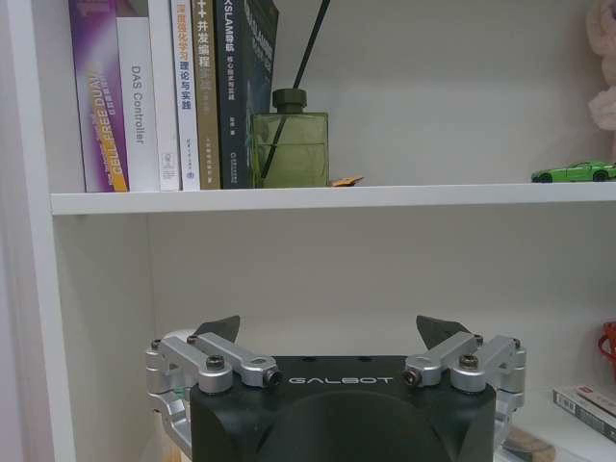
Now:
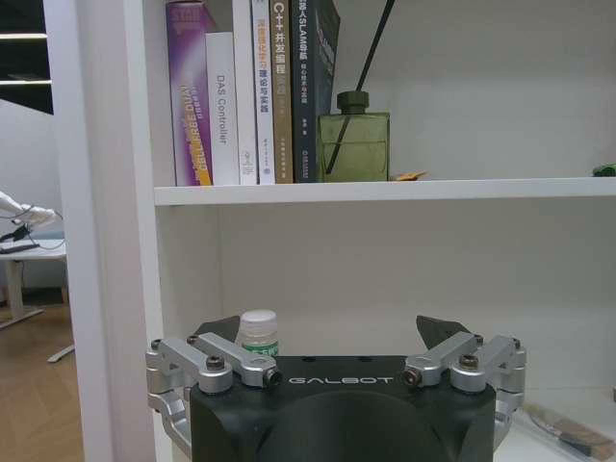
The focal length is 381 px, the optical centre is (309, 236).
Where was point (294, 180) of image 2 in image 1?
[221, 185]
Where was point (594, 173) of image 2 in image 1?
[532, 179]
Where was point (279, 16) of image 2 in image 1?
[202, 2]
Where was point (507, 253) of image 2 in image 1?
[452, 258]
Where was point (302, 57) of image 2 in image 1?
[228, 48]
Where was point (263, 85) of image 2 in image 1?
[184, 78]
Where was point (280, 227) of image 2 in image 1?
[217, 235]
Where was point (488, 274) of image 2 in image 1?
[434, 280]
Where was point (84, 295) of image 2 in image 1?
out of view
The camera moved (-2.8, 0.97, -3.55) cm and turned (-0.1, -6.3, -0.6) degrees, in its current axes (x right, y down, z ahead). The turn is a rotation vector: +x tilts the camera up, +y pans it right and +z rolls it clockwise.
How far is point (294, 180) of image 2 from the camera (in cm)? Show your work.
Same point in image 1: (221, 185)
Lens distortion: small
With the camera's turn undone = (221, 185) rotated by (0.1, 6.3, 0.6) degrees = (265, 185)
Disparity in x = 265 - 294 = -29 px
Pixels from centre = 265 - 309 = -44 px
Depth = (focal length * move right - pixels from centre * move ahead) / disparity = (381 * (-2.8) - (-44) * (-3.55)) / (-29) = (-1066.8 - 156.2) / (-29) = -1223 / (-29) = 42.2 cm
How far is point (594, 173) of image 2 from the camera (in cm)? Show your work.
Same point in image 1: (532, 179)
Lens distortion: small
With the camera's turn undone = (532, 179) rotated by (0.1, 6.3, 0.6) degrees = (593, 177)
Disparity in y = 177 - 173 = 4 px, too small to triangulate
Estimated depth: about 44.2 cm
